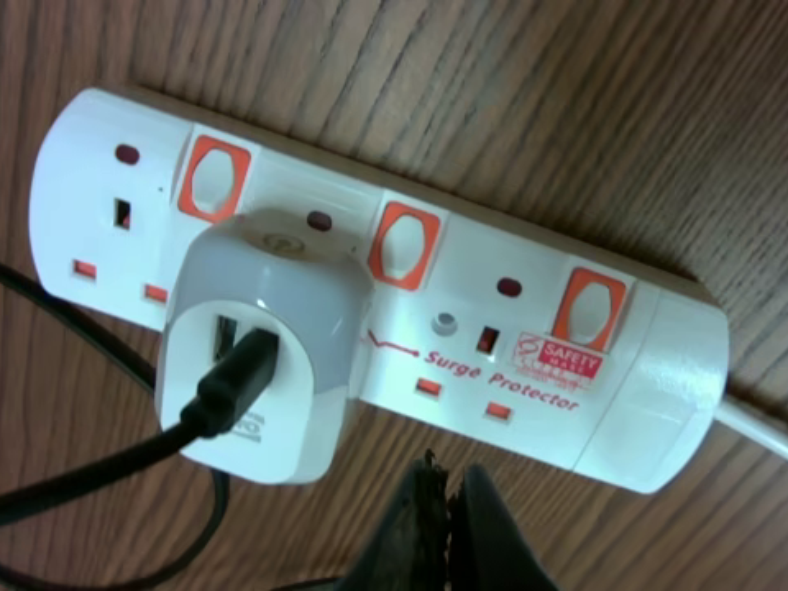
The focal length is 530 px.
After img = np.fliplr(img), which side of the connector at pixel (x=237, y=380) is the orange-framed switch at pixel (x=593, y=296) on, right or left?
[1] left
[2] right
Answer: [1] left
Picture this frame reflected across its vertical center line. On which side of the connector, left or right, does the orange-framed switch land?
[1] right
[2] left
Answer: [2] left
